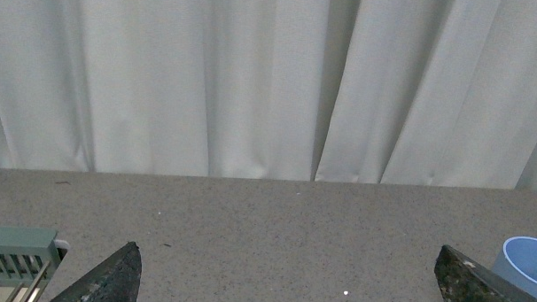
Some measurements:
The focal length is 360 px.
In this image, how far are the gripper's fingertips from the blue cup located at (522, 255)? Reply in plain English.
Right now, the blue cup located at (522, 255) is 420 millimetres from the gripper tips.
